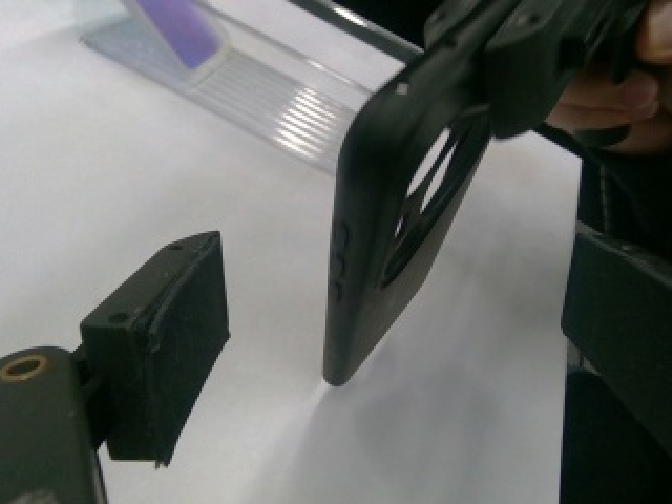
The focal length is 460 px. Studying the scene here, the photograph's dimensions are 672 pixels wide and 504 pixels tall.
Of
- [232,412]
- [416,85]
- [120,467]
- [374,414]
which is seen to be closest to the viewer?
[416,85]

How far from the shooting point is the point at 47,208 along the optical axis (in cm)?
24.6

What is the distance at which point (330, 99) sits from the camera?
1.282 feet

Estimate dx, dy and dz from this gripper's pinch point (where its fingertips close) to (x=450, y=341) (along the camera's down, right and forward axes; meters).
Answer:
(0.052, 0.056, 0.163)

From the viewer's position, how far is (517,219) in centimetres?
37.4

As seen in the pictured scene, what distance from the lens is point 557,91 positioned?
0.338ft

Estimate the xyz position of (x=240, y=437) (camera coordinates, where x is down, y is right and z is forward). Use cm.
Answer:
(8.3, -4.2, 20.3)

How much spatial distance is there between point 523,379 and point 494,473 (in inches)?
2.59

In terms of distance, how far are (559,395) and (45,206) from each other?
0.314m

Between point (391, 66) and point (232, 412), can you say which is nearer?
point (232, 412)

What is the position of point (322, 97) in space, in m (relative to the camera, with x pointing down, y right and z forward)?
(-0.131, -0.011, 0.388)

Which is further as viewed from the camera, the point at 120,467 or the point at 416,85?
the point at 120,467

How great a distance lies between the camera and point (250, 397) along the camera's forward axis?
0.216 meters

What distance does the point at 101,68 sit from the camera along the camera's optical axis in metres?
0.331

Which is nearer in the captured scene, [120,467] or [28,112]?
[120,467]

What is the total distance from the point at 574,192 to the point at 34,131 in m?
0.435

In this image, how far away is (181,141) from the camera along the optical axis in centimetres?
31.0

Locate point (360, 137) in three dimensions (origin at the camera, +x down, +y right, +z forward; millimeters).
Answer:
(-22, 5, 89)

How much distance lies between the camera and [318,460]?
0.207 m

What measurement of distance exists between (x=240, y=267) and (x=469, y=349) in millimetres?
145

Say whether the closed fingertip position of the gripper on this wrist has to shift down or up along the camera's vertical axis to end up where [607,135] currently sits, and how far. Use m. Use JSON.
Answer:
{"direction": "up", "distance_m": 0.052}

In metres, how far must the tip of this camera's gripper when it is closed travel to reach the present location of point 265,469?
0.134

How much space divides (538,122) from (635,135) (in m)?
0.139

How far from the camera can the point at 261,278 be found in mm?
260

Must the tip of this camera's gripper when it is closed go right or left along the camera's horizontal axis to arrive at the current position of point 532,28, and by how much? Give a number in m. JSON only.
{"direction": "right", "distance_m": 0.026}

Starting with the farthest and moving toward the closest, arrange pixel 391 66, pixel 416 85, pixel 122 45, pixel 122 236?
pixel 391 66 → pixel 122 45 → pixel 122 236 → pixel 416 85

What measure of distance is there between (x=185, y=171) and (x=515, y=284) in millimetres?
239
